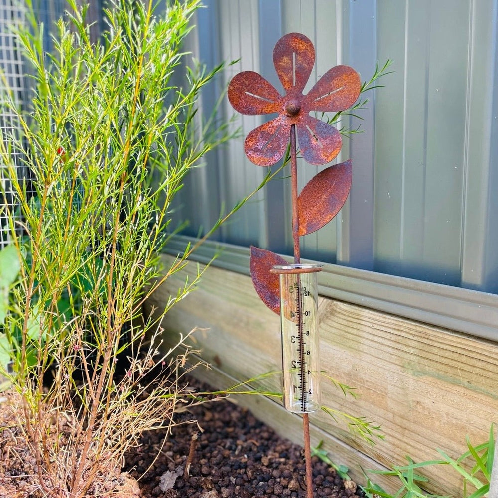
required jaw opening for the flower petal at (294, 61) - 41 millimeters
the rusty metal leaf at (324, 197)_width - 42 millimeters
width of the glass measuring tube in scene - 35 millimeters
the rusty metal leaf at (324, 197) max extent - 93 millimeters
the rusty metal leaf at (324, 197) to the glass measuring tube at (300, 337) straight line - 146 millimeters
range to the rusty metal leaf at (324, 197) - 750 millimeters
the glass measuring tube length estimate - 152 millimeters
